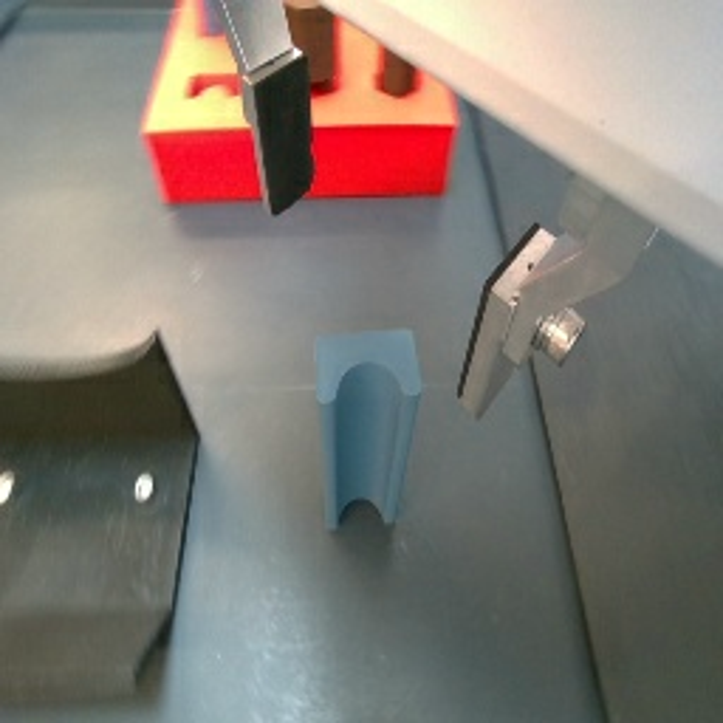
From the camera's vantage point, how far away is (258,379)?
11.13 inches

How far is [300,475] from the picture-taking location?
255mm

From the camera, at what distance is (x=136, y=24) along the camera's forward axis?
48.6 centimetres

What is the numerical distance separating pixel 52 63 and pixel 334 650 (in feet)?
1.67

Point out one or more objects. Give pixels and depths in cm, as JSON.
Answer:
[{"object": "dark fixture", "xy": [86, 540], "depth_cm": 22.9}]

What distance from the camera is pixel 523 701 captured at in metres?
0.21

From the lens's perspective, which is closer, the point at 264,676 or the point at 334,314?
the point at 264,676

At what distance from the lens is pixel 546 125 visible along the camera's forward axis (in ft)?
0.23

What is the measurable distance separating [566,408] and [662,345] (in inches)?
2.11

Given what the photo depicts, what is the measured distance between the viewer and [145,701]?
0.668 ft

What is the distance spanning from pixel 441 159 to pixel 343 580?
245mm

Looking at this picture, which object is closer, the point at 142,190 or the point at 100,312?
the point at 100,312

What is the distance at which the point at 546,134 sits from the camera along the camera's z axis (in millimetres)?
71

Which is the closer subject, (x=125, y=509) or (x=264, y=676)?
(x=264, y=676)

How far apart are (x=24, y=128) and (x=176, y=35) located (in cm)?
15.8

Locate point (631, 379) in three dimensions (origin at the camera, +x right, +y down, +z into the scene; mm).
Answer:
(148, 7, 232)

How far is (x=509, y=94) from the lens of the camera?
72 millimetres

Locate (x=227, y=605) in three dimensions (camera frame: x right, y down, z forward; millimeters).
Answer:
(-64, 93, 223)
